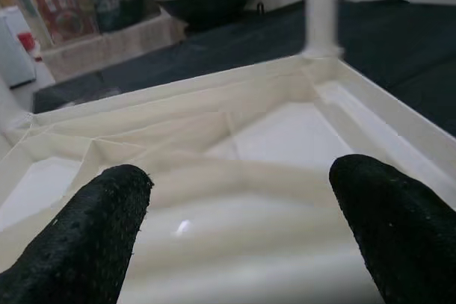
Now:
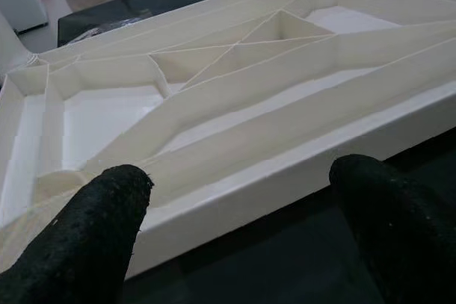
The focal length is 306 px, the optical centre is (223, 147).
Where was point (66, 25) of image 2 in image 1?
[41, 100]
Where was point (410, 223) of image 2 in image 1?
on the gripper
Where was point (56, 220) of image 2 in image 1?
on the gripper
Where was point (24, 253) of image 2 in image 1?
on the gripper
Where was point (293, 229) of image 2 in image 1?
out of view
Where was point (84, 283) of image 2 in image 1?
on the gripper
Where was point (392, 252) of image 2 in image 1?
on the gripper
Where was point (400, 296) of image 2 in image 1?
on the gripper
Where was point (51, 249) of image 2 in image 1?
on the gripper
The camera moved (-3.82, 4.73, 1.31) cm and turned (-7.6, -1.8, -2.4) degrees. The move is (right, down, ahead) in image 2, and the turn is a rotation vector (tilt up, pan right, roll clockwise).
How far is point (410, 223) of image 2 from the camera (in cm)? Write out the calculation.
In image 1: it moves with the camera, so can't triangulate
Depth by eye ≈ 6.5 cm
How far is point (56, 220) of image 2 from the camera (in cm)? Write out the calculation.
In image 1: it moves with the camera, so can't triangulate
Depth by eye ≈ 6.6 cm
